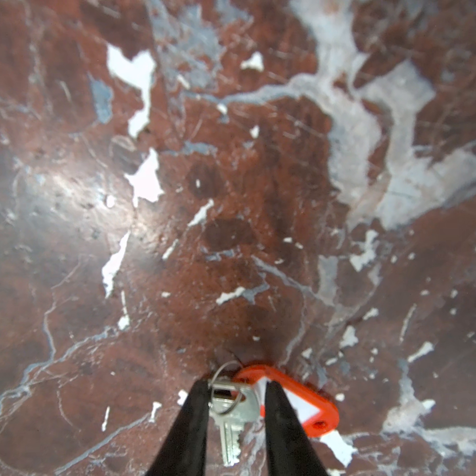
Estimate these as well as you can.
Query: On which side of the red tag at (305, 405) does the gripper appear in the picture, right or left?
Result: left
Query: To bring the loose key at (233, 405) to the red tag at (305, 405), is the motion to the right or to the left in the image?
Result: right
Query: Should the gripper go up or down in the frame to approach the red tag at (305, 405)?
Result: down
